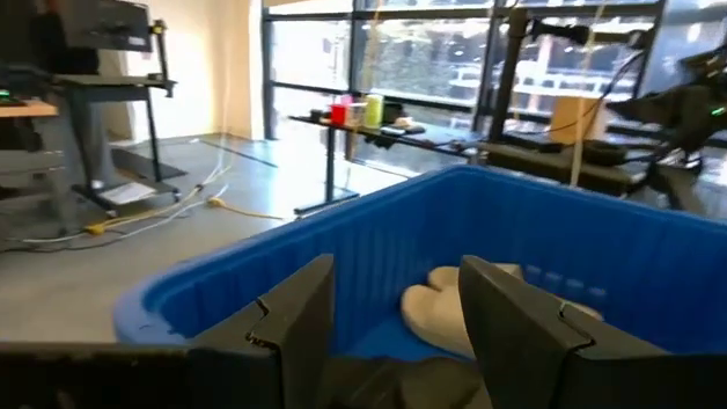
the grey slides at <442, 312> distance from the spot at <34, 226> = 116.2 in
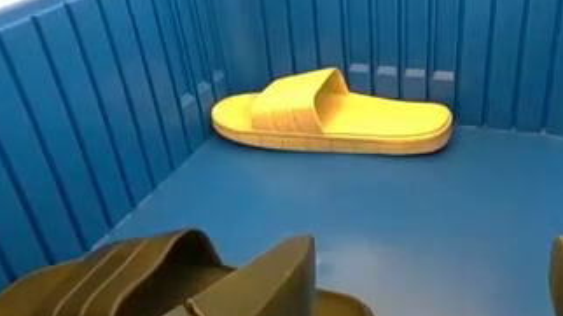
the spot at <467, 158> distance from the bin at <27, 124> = 15.0 in
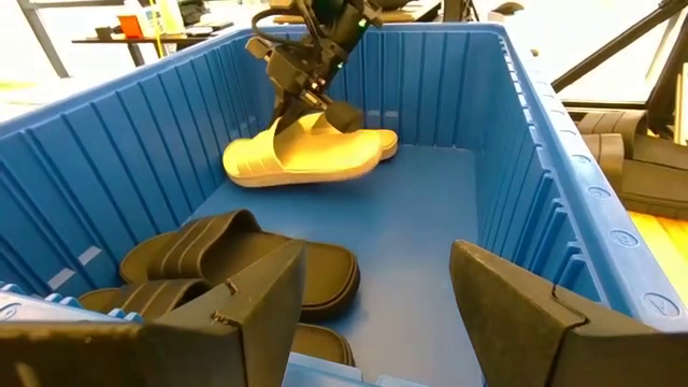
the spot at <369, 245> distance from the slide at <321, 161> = 4.8 in
